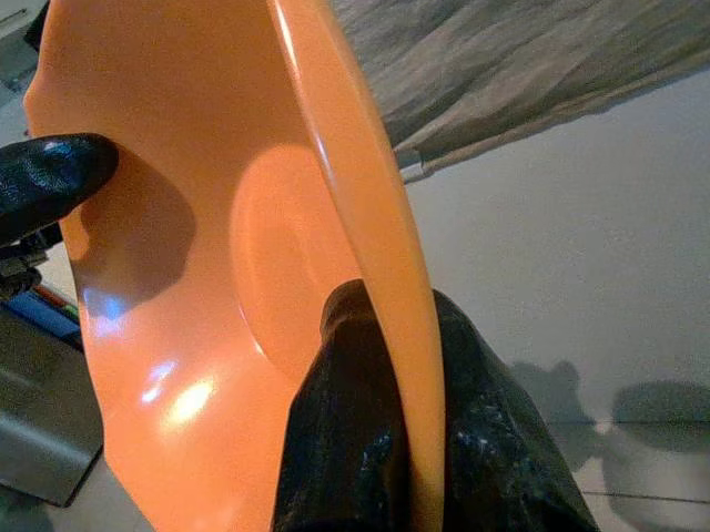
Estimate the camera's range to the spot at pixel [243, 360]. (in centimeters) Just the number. 18.7
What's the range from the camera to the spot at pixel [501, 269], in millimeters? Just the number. 534
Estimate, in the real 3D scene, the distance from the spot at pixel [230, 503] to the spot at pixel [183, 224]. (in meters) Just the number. 0.109
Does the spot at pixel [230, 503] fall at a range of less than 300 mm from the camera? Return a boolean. true
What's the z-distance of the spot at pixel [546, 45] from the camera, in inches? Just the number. 12.8
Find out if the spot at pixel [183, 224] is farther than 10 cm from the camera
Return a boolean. true
